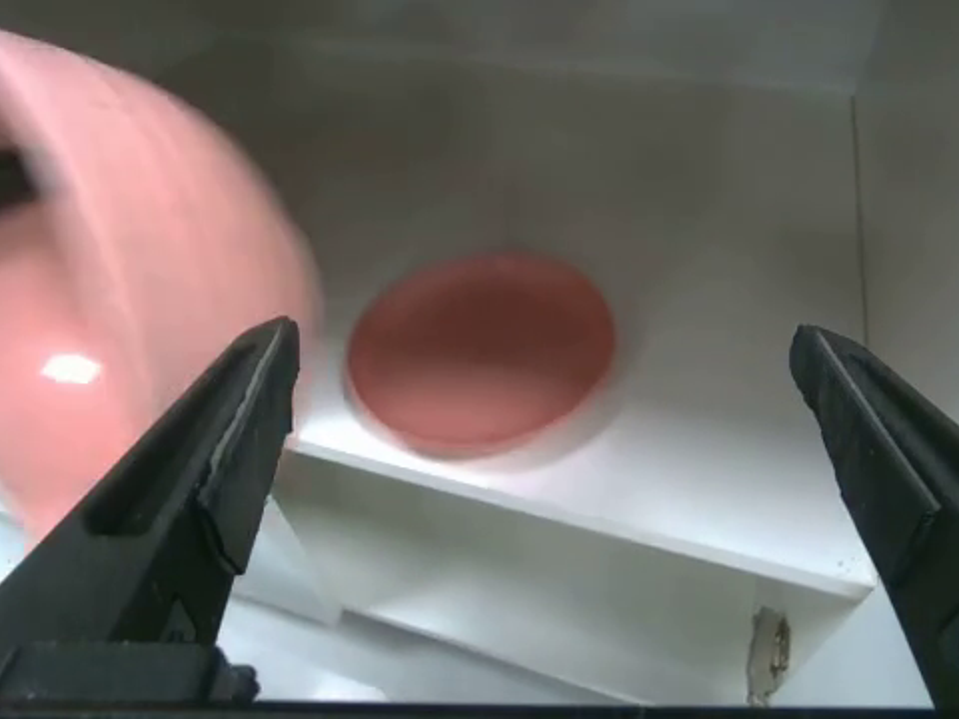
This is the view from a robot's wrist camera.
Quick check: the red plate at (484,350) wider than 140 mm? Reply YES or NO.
YES.

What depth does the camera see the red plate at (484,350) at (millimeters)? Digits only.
433

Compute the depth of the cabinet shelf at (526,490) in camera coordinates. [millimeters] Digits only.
377

